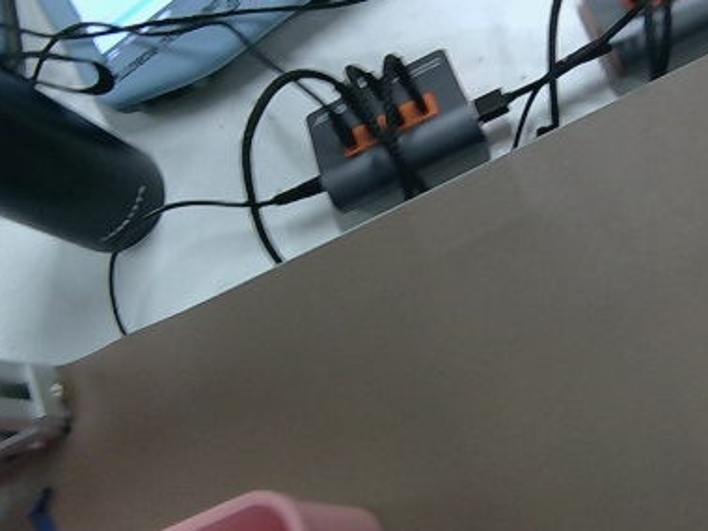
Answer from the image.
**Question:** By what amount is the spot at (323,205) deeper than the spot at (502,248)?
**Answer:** ~14.6 centimeters.

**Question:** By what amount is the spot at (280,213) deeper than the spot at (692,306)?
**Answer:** ~18.8 centimeters.

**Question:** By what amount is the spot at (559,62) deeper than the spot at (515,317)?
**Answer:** ~9.9 centimeters.

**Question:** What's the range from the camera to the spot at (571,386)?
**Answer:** ~34.8 centimeters.

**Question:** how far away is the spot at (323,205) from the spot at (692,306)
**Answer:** ~24.2 centimeters.

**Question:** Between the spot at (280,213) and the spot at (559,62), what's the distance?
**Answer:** ~18.7 centimeters.

